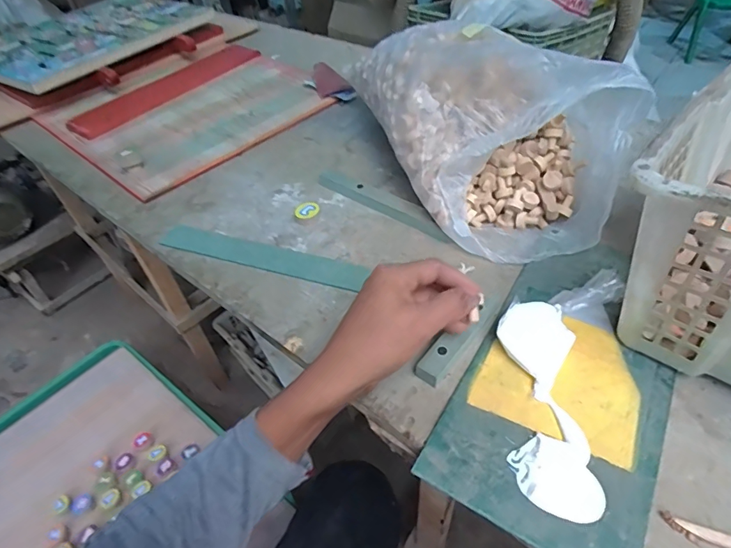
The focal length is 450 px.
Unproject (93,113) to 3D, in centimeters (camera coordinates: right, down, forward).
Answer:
(-43.4, -25.7, 71.1)

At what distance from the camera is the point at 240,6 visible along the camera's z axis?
1.592 meters

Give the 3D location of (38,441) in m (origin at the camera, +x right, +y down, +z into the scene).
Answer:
(-0.604, 0.309, 0.823)

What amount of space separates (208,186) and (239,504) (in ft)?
1.334

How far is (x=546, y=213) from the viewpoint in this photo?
480 mm

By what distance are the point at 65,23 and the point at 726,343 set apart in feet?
3.610

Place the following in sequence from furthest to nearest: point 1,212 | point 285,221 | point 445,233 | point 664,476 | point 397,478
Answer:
point 1,212 > point 397,478 > point 285,221 > point 445,233 > point 664,476

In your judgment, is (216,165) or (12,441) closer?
(216,165)

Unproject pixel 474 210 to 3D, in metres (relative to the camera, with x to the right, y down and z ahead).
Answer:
(0.122, -0.071, 0.499)

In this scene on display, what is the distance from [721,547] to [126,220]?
0.638 meters

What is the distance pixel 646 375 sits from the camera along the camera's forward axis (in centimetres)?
36.3

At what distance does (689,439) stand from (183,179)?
0.611m

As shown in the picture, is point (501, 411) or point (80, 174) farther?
point (80, 174)

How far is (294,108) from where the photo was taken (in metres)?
0.712

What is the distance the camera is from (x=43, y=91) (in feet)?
2.233

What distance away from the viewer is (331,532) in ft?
1.668

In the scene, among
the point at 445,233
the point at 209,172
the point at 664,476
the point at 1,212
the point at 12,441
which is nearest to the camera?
the point at 664,476

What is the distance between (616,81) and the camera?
39.7cm

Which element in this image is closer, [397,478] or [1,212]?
[397,478]

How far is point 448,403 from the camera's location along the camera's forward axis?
357 millimetres

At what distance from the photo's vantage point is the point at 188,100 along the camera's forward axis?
2.467 ft

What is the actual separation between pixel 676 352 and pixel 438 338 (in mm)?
184

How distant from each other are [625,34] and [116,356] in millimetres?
1713
